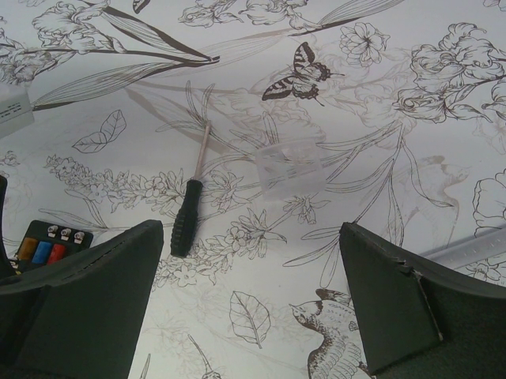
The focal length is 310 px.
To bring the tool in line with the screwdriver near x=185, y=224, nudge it left.
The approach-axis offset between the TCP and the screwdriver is 7.5 cm.
